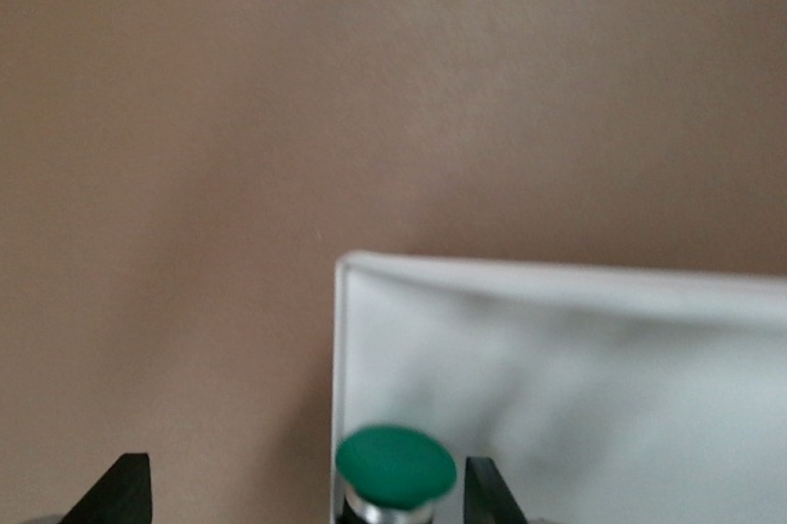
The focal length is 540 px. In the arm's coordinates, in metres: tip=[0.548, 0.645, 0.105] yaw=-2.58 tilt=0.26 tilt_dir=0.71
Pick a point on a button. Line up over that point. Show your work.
Button: at (396, 473)
Going straight down, the gripper lands at: (358, 397)
Error right in the picture ≈ 0.025 m
Error up in the picture ≈ 0.001 m
Picture right, in the arm's axes = (cos(yaw), sin(yaw)) = (cos(-2.58), sin(-2.58)) = (-0.846, -0.533)
Picture up, in the arm's axes = (-sin(yaw), cos(yaw)) = (0.533, -0.846)
Move = error right × picture right + error up × picture up = 0.025 × (-0.846, -0.533) + 0.001 × (0.533, -0.846) = (-0.021, -0.014) m
Goal = tip + move = (0.548, 0.645) + (-0.021, -0.014) = (0.527, 0.631) m
Length of the move = √((-0.021)² + (-0.014)²) = 0.025 m
Lined up before the move (within 0.02 m)? 0.025 ≥ 0.02, so no
